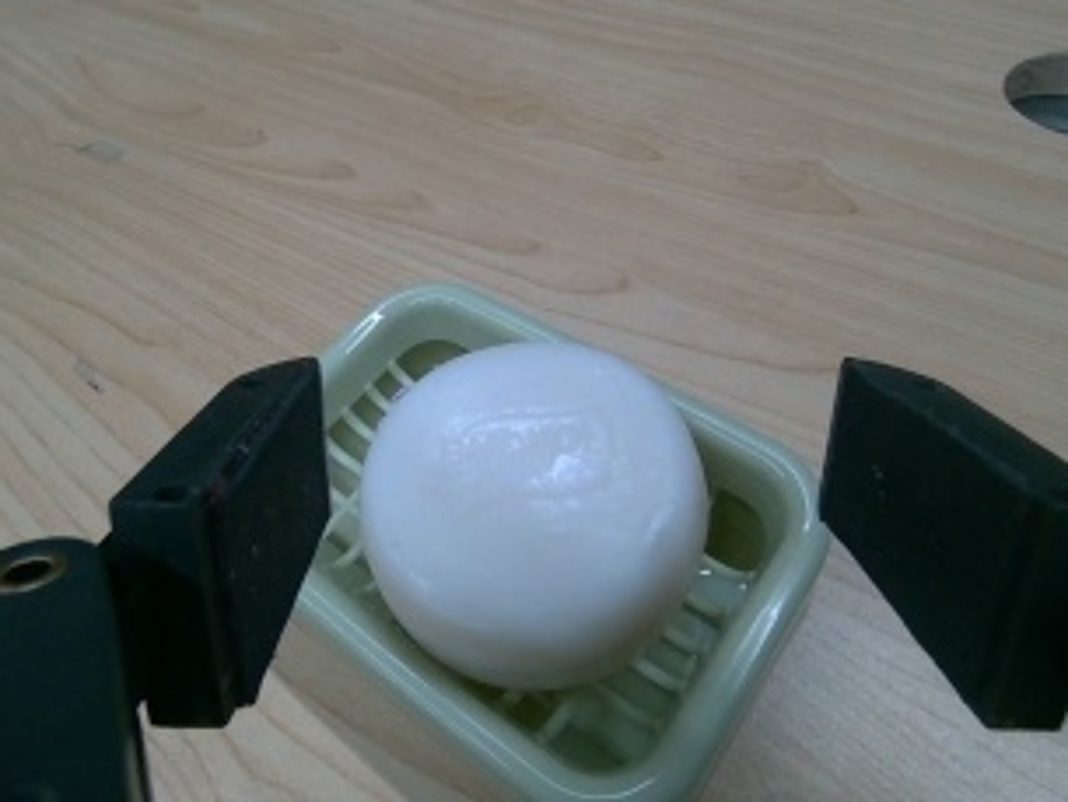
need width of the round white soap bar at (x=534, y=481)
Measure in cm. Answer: 6.2 centimetres
